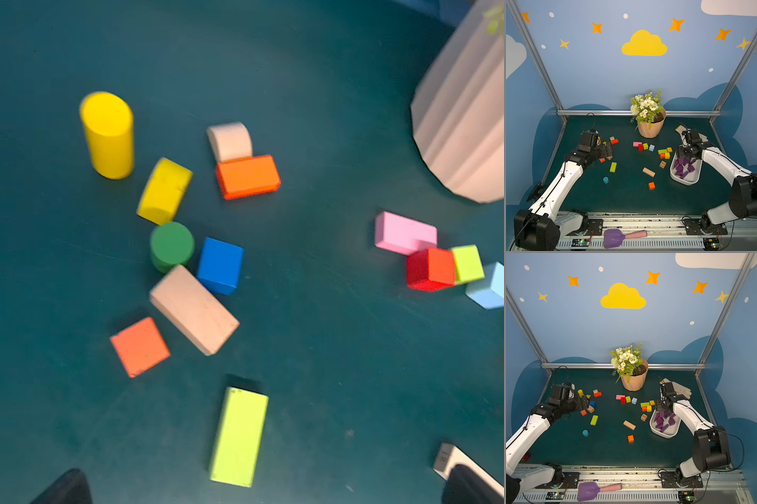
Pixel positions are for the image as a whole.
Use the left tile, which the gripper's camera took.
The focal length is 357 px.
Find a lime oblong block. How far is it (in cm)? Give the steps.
Position in the image: (238, 437)
Edges: (217, 429), (261, 438)
Apparent size = √((261 − 217)² + (438 − 429)²) = 45 px
True size ≈ 3.2 cm
Depth = focal length × true size ÷ apparent size = 357 × 3.2 ÷ 45 = 25.4 cm
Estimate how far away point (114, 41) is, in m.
0.31
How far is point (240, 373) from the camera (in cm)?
28.0
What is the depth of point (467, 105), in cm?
30.8
